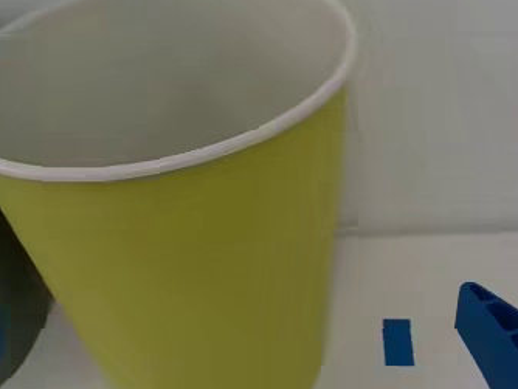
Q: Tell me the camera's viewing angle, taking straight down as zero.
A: Approx. 51°
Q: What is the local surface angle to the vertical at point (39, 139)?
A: Approx. 10°
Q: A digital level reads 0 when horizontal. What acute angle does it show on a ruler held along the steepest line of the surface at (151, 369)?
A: Approx. 84°
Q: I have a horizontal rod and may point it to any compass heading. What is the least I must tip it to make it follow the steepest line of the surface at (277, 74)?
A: Approx. 85°
